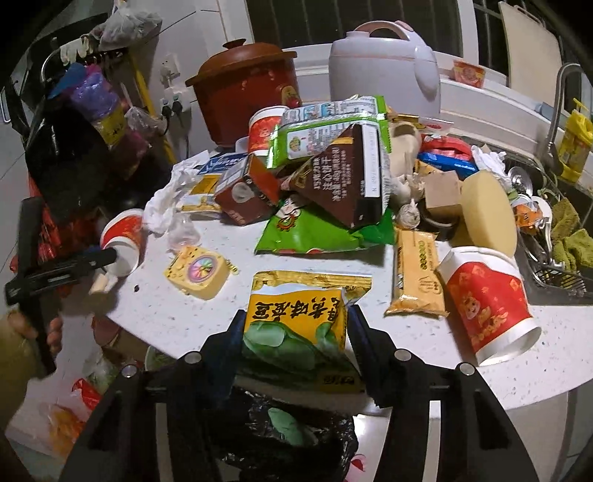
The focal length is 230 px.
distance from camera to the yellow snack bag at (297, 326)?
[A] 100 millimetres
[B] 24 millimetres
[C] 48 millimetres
A
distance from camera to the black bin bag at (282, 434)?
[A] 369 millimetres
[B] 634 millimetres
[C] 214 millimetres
B
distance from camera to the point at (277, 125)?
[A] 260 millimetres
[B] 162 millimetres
A
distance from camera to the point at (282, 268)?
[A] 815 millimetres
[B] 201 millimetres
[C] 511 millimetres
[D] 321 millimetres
B
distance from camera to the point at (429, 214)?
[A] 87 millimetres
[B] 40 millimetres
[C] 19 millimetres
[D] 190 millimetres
D
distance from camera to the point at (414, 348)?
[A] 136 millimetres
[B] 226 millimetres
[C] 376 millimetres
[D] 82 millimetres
A
